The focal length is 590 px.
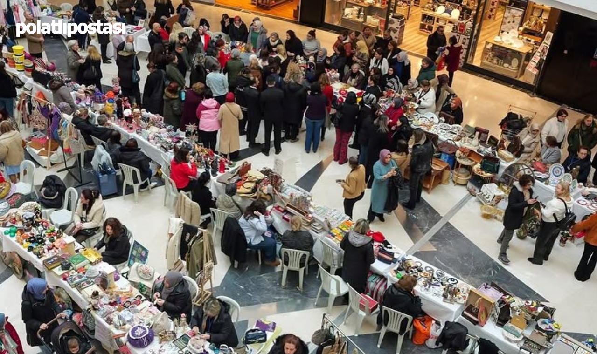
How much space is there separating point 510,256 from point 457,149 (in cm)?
233

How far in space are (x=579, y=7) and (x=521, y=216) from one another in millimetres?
3978

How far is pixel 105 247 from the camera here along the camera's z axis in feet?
25.9

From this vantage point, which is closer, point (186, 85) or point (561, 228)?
point (561, 228)

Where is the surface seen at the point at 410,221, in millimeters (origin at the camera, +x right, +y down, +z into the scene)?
(1836, 740, 9727)

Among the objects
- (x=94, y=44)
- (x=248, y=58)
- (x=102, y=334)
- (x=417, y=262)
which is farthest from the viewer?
(x=94, y=44)

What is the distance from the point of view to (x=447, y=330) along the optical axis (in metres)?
6.73

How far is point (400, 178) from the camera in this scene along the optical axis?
8.88 metres

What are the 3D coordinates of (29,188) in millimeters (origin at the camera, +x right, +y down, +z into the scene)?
(-4048, 179, 8906)

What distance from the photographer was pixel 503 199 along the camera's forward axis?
32.3 feet

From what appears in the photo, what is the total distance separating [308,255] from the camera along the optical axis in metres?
7.80

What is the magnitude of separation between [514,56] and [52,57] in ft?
37.7

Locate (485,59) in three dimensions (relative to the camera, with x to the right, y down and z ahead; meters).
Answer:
(4.87, -3.06, 15.41)

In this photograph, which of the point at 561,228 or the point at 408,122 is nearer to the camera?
the point at 561,228

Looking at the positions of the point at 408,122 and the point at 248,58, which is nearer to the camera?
the point at 408,122

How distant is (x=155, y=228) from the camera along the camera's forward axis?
908 centimetres

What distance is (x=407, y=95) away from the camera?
1176 centimetres

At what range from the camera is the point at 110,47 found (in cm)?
1440

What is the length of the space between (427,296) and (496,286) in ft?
2.90

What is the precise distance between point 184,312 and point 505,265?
16.2ft

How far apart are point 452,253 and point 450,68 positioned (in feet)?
20.3

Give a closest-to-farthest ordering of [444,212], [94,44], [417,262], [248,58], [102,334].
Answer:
[102,334] → [417,262] → [444,212] → [248,58] → [94,44]

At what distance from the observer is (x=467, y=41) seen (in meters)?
15.5
